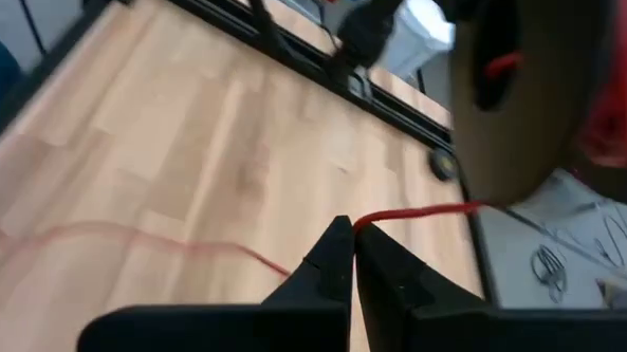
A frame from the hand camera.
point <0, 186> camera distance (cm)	31.2
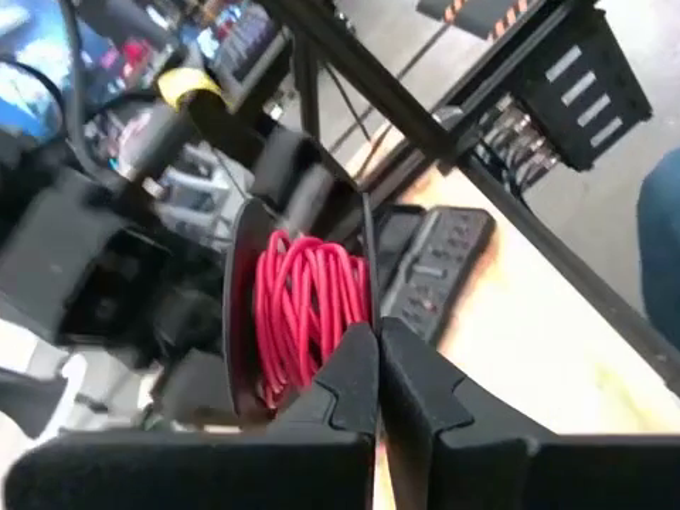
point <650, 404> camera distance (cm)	30.7
